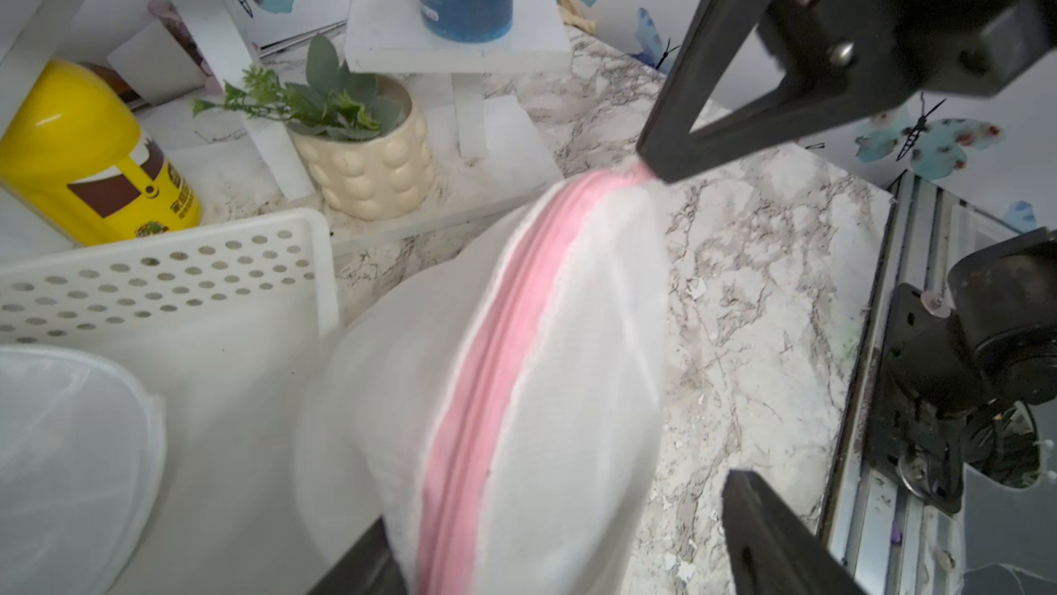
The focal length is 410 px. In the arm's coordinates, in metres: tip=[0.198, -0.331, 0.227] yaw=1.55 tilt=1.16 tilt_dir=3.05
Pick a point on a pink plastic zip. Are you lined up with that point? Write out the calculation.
Pink plastic zip: pixel (456, 466)
Where the gripper would land if it went straight down: (536, 567)
Offset right in the image ≈ -0.026 m
Offset up in the image ≈ -0.004 m
Image right, in the arm's axes = (cos(yaw), sin(yaw)) = (cos(1.55), sin(1.55)) = (0.021, 1.000)
Image up, in the arm's axes = (-sin(yaw), cos(yaw)) = (-1.000, 0.021)
Move = offset right × image right + offset up × image up = -0.026 × (0.021, 1.000) + (-0.004) × (-1.000, 0.021) = (0.003, -0.026) m
Goal = tip + move = (0.198, -0.331) + (0.003, -0.026) = (0.201, -0.357) m
Distance to move = √(0.003² + (-0.026)²) = 0.026 m
Lined up (within 0.02 m)? 0.026 ≥ 0.02, so no
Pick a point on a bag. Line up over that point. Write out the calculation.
Bag: pixel (481, 422)
Where the gripper would land if it went straight down: (536, 567)
Offset right in the image ≈ -0.023 m
Offset up in the image ≈ 0.003 m
Image right, in the arm's axes = (cos(yaw), sin(yaw)) = (cos(1.55), sin(1.55)) = (0.021, 1.000)
Image up, in the arm's axes = (-sin(yaw), cos(yaw)) = (-1.000, 0.021)
Move = offset right × image right + offset up × image up = -0.023 × (0.021, 1.000) + 0.003 × (-1.000, 0.021) = (-0.003, -0.023) m
Goal = tip + move = (0.198, -0.331) + (-0.003, -0.023) = (0.195, -0.354) m
Distance to move = √((-0.003)² + (-0.023)²) = 0.023 m
Lined up before the move (within 0.02 m)? 0.023 ≥ 0.02, so no
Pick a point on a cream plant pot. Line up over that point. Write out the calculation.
Cream plant pot: pixel (374, 176)
Where the gripper would land if it went straight down: (536, 567)
Offset right in the image ≈ -0.148 m
Offset up in the image ≈ 0.230 m
Image right, in the arm's axes = (cos(yaw), sin(yaw)) = (cos(1.55), sin(1.55)) = (0.021, 1.000)
Image up, in the arm's axes = (-sin(yaw), cos(yaw)) = (-1.000, 0.021)
Move = offset right × image right + offset up × image up = -0.148 × (0.021, 1.000) + 0.230 × (-1.000, 0.021) = (-0.233, -0.143) m
Goal = tip + move = (0.198, -0.331) + (-0.233, -0.143) = (-0.035, -0.474) m
Distance to move = √((-0.233)² + (-0.143)²) = 0.273 m
Lined up before the move (within 0.02 m)? 0.273 ≥ 0.02, so no
